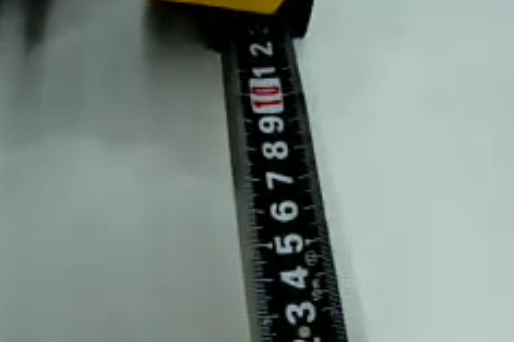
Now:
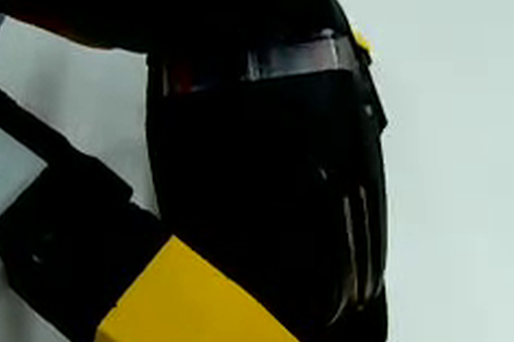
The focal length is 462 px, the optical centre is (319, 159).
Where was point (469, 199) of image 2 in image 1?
out of view
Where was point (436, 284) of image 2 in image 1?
[369, 3]
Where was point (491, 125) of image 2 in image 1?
out of view
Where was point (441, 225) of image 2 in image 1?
out of view
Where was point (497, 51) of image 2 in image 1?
out of view
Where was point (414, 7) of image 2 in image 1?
out of view
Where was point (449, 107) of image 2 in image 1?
out of view
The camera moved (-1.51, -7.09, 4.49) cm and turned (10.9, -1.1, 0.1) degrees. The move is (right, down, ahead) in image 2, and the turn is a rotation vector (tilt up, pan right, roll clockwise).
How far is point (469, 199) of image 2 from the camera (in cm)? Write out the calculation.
Same point in image 1: out of view, so can't triangulate
Depth ≈ 16.4 cm
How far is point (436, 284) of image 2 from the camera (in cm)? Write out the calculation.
Same point in image 1: (369, 3)
Lens distortion: too large to triangulate
Depth ≈ 14.8 cm
